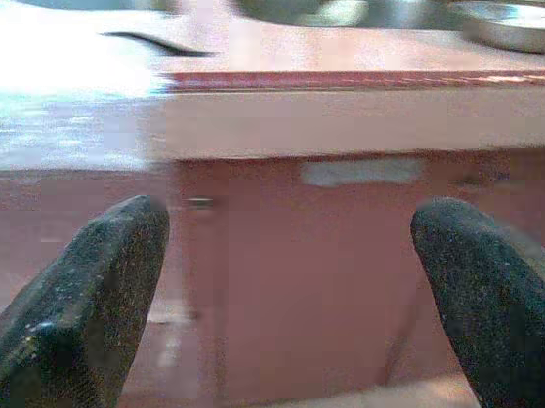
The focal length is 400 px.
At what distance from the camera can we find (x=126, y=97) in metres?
0.294

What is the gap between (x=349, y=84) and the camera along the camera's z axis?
34.2cm

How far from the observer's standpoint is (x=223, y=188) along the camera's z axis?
44.8cm

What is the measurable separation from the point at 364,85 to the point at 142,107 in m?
0.192

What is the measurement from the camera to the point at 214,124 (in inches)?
13.04

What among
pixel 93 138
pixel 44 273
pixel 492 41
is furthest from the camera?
pixel 492 41

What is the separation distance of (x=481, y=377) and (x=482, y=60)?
0.421m

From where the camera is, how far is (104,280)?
0.209ft

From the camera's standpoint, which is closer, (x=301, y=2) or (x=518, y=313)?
(x=518, y=313)

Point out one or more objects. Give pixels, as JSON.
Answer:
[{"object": "red cabinet door", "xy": [318, 254]}]

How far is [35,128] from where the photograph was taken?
0.941ft

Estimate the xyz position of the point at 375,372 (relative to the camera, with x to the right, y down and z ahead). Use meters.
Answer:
(0.225, 0.370, 0.875)

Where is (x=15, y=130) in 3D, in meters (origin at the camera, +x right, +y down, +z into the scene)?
(-0.194, -0.055, 0.283)

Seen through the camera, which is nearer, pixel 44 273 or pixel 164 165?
pixel 44 273

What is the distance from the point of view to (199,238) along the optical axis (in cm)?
49.1

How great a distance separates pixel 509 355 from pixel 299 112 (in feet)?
0.983

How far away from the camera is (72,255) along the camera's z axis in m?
0.067

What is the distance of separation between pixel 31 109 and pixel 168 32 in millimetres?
171
